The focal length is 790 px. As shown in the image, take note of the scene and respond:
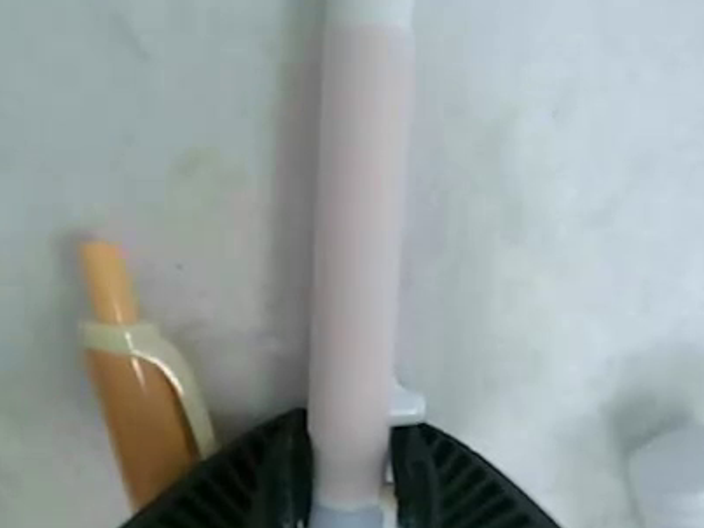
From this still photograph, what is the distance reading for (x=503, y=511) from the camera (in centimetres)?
10.0

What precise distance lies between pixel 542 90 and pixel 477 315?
0.03 m

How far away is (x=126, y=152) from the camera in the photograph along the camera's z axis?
4.37 inches

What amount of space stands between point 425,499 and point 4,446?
0.06 m

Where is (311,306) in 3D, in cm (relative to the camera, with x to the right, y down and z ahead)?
(-0.6, 0.6, 11.8)

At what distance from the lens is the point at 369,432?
0.12m

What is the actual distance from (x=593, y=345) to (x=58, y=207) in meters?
0.08

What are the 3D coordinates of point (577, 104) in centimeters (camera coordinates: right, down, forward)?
(3.2, -2.3, 11.2)

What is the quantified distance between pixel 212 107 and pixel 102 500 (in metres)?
0.06

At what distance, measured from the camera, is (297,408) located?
4.70 inches

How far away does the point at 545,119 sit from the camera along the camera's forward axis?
0.11m

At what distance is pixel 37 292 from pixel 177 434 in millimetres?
28

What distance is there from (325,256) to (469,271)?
0.02 m

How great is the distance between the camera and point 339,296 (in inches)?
4.46

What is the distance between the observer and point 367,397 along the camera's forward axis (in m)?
0.11

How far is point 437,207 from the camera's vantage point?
11.5 cm

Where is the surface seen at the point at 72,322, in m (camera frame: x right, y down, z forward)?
(-0.041, 0.009, 0.116)

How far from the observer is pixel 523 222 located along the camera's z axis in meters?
0.12
